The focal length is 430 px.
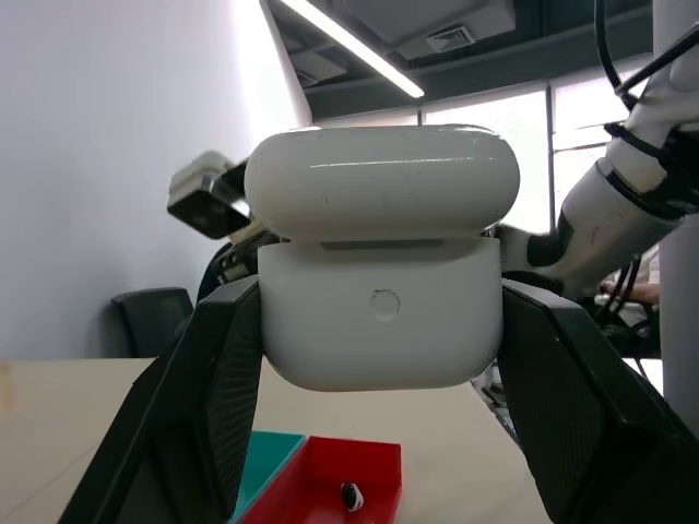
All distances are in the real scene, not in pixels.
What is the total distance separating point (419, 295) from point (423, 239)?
1.1 centimetres

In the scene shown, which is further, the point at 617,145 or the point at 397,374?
the point at 617,145

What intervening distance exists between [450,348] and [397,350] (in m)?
0.010

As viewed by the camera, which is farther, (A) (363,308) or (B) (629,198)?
(B) (629,198)

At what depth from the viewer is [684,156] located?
10.45 inches

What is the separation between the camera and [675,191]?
0.274 metres

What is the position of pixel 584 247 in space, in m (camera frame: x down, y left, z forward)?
(-0.014, -0.178, 0.322)

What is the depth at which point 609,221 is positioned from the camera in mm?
304

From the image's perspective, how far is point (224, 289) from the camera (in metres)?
0.087

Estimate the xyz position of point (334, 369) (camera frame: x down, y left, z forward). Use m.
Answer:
(0.021, 0.003, 0.086)

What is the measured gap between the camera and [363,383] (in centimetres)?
8.8

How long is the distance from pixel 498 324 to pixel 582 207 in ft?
0.913

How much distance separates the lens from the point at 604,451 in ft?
0.197

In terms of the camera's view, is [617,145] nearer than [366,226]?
No

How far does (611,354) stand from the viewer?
0.065 meters

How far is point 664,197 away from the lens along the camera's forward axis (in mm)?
279

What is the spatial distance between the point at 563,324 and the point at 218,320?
57mm

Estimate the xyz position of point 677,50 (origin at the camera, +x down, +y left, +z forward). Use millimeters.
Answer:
(-127, -194, 251)

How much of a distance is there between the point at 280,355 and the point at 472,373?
39 millimetres

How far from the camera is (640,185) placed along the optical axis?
28.5 centimetres
